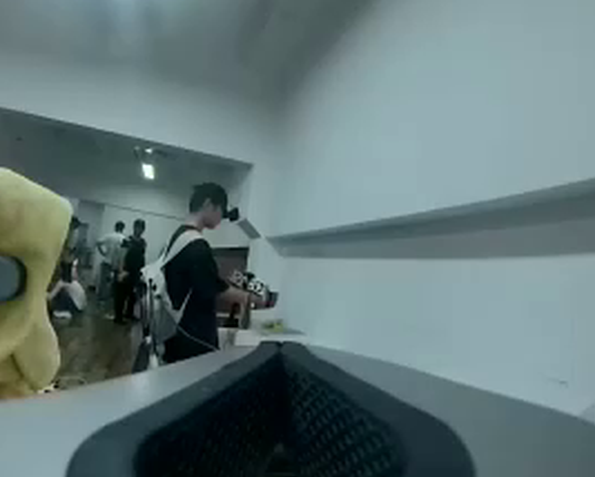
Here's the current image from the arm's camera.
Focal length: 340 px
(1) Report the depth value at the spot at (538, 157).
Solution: Approx. 75.2 cm
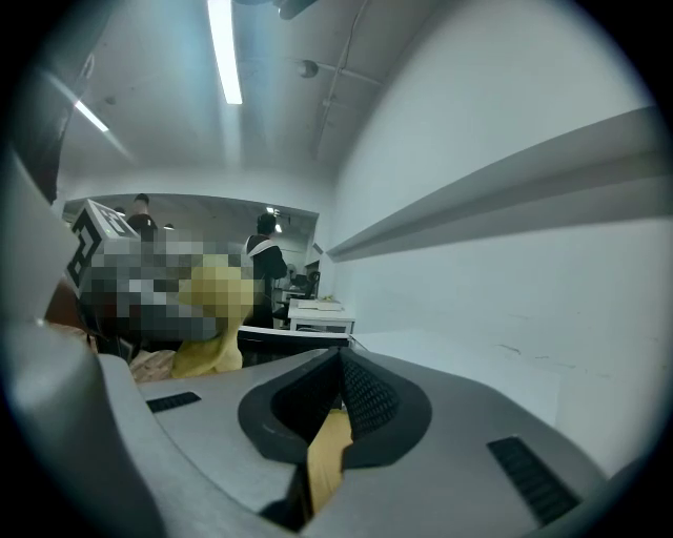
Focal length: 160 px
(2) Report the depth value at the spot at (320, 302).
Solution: Approx. 185.7 cm
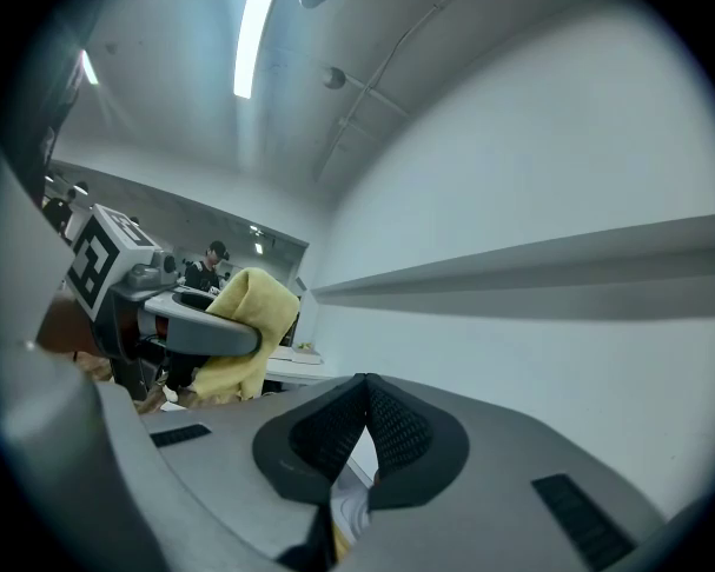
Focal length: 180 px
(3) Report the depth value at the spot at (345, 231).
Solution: Approx. 171.4 cm
